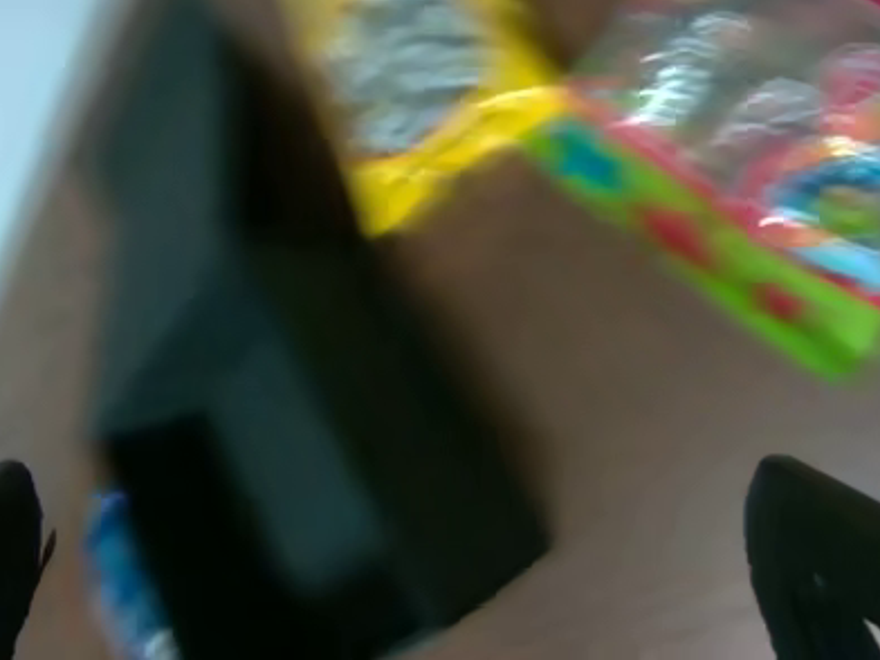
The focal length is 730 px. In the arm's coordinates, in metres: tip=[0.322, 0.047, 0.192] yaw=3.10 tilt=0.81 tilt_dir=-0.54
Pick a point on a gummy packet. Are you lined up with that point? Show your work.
Gummy packet: at (816, 167)
Where the gripper would land if lowered straight down: (777, 333)
Gap right in the image ≈ 0.009 m
Gap up in the image ≈ 0.052 m
Image right, in the arm's axes = (cos(yaw), sin(yaw)) = (cos(3.10), sin(3.10)) = (-0.999, 0.042)
Image up, in the arm's axes = (-sin(yaw), cos(yaw)) = (-0.042, -0.999)
Move = gap right × image right + gap up × image up = 0.009 × (-0.999, 0.042) + 0.052 × (-0.042, -0.999) = (-0.011, -0.052) m
New position = tip + move = (0.322, 0.047) + (-0.011, -0.052) = (0.311, -0.005) m
Length of the move = √((-0.011)² + (-0.052)²) = 0.053 m
Lined up (within 0.02 m)? 0.053 ≥ 0.02, so no
